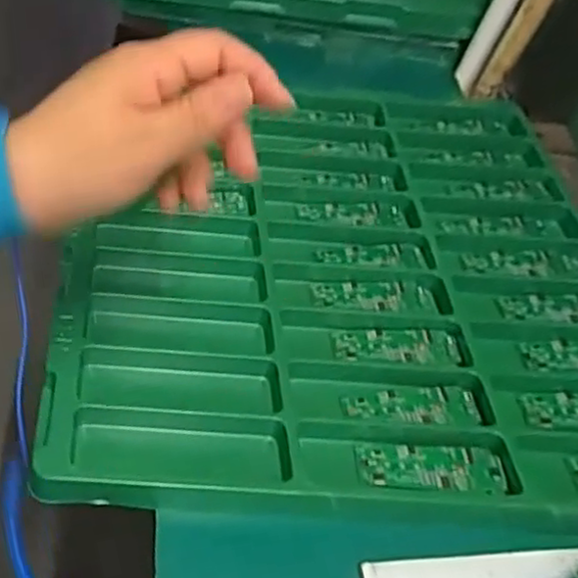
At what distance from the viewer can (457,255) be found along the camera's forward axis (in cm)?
53.2

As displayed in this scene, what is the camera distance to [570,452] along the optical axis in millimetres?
420

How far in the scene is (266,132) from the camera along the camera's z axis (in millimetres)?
580

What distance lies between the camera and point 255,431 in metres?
0.38

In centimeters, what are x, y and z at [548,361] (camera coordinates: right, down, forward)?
(15.2, 4.9, 47.1)

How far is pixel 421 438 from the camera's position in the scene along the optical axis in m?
0.40

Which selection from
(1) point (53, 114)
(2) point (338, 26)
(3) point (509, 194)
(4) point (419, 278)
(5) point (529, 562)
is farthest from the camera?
(2) point (338, 26)

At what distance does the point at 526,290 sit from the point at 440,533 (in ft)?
0.66

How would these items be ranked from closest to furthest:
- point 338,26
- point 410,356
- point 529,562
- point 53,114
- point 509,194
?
point 53,114, point 529,562, point 410,356, point 509,194, point 338,26

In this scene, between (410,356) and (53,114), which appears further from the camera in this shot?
(410,356)

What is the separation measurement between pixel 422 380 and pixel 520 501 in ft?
0.28

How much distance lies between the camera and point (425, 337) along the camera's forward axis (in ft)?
1.50

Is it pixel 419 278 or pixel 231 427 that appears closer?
pixel 231 427

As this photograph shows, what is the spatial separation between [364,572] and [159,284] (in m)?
0.22

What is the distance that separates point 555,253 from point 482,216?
0.06 m

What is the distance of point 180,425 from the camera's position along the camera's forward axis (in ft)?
1.22

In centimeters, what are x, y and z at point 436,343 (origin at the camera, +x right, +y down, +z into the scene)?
(8.5, 3.7, 45.7)

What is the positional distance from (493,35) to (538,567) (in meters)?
0.46

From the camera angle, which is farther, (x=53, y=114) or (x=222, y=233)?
(x=222, y=233)

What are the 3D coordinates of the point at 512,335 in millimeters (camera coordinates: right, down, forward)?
(134, 33, 478)

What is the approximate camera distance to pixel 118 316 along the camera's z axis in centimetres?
41.9

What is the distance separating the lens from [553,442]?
421 mm

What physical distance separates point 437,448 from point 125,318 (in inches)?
7.54
